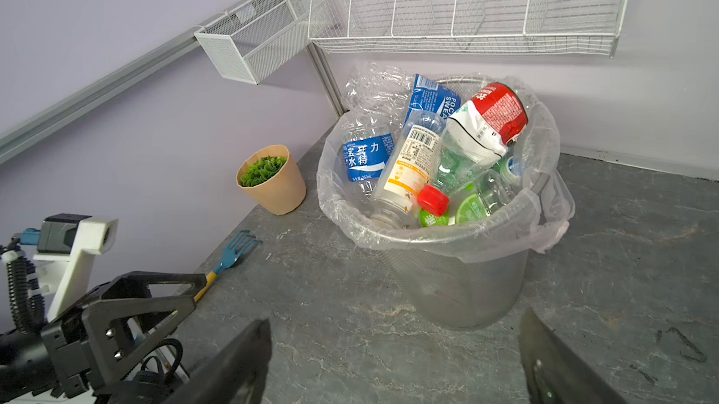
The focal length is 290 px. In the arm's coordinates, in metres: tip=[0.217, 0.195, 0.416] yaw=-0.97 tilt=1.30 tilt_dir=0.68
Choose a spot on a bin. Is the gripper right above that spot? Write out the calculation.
Bin: at (460, 284)
Where the gripper would land: below the image
Offset right in the image ≈ 0.017 m
Offset up in the image ≈ 0.131 m
Image right, in the arm's axes = (cos(yaw), sin(yaw)) = (cos(-0.97), sin(-0.97)) = (0.565, -0.825)
Image up, in the arm's axes = (-sin(yaw), cos(yaw)) = (0.825, 0.565)
Move = offset right × image right + offset up × image up = 0.017 × (0.565, -0.825) + 0.131 × (0.825, 0.565) = (0.118, 0.060) m
Target = tip + move = (0.217, 0.195) + (0.118, 0.060) = (0.335, 0.255) m
Distance to move = √(0.118² + 0.060²) = 0.132 m
Lined up (within 0.02 m)? 0.132 ≥ 0.02, so no
